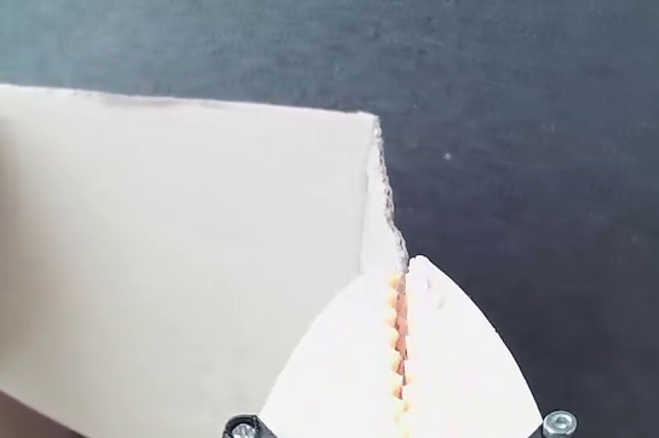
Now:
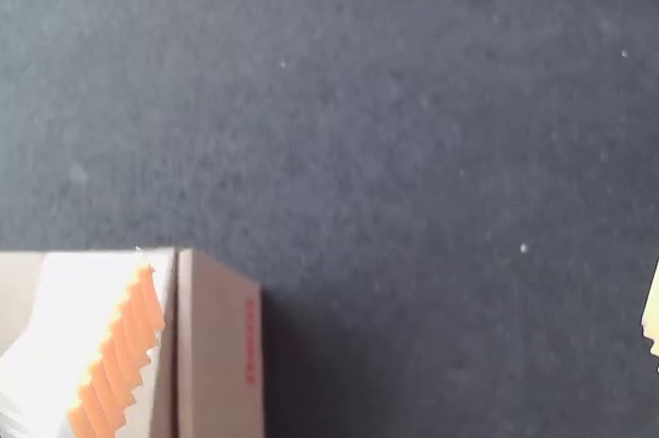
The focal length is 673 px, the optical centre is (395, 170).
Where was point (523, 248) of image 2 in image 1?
out of view
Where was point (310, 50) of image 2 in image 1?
[486, 140]
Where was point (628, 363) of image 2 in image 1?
out of view
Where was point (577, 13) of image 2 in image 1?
out of view
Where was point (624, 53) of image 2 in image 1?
out of view
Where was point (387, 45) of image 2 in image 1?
[591, 146]
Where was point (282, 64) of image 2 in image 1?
[447, 158]
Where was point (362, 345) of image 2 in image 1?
out of view
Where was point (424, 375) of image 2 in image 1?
out of view
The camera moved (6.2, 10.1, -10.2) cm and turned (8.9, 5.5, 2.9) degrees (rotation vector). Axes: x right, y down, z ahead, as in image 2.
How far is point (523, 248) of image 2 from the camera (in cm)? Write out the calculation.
In image 1: out of view, so can't triangulate
Depth ≈ 32.8 cm
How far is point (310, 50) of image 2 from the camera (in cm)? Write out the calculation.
In image 1: (486, 140)
Lens distortion: small
With the camera's turn undone = (486, 140) rotated by (-8.9, -5.5, -2.9) degrees = (422, 242)
Shift in y = 242 − 50 = 192 px
Pixels from centre = 242 − 170 = 72 px
Depth = (focal length × move down − pixels from centre × move ahead) / shift = (673 × 10.1 − 72 × (-10.2)) / 192 = (6797.3 − (-734.4)) / 192 = 7531.7 / 192 = 39.2 cm
